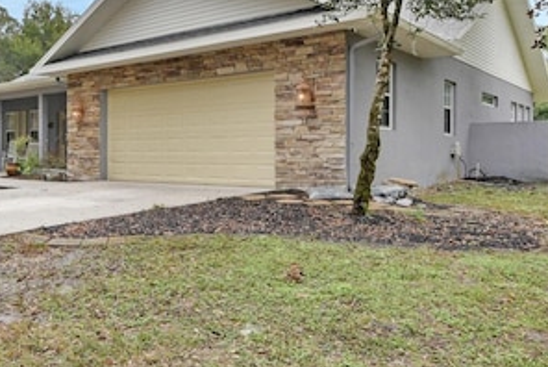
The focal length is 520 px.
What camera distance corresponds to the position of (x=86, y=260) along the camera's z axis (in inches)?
169

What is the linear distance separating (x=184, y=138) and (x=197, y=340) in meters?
8.40

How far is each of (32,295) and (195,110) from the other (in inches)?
299

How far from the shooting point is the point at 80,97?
12362 millimetres

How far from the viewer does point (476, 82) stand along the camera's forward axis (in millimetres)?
14088

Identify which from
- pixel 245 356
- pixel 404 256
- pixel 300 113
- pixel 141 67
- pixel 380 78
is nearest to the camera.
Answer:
pixel 245 356

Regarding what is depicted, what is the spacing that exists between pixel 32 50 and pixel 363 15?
91.5ft

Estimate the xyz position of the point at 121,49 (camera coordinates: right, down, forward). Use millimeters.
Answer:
(-3478, -3049, 11306)

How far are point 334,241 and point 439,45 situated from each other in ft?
19.2

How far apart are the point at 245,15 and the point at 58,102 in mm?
7960

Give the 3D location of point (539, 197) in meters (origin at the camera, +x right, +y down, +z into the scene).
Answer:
(4.31, 0.19, 9.45)

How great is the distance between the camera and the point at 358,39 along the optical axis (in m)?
8.91

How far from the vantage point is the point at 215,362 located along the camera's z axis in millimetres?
2534

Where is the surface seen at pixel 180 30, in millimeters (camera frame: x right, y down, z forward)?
(-2001, -3235, 10695)

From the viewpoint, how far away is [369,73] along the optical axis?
30.3 feet

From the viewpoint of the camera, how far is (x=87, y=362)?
2466 mm

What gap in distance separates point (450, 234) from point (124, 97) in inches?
326

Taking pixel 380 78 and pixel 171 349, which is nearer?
pixel 171 349

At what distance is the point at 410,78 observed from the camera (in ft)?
34.6

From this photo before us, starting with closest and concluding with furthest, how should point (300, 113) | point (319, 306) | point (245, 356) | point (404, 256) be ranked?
point (245, 356)
point (319, 306)
point (404, 256)
point (300, 113)

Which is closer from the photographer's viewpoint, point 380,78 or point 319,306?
point 319,306

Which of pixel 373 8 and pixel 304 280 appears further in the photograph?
pixel 373 8

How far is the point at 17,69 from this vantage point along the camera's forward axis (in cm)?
3243
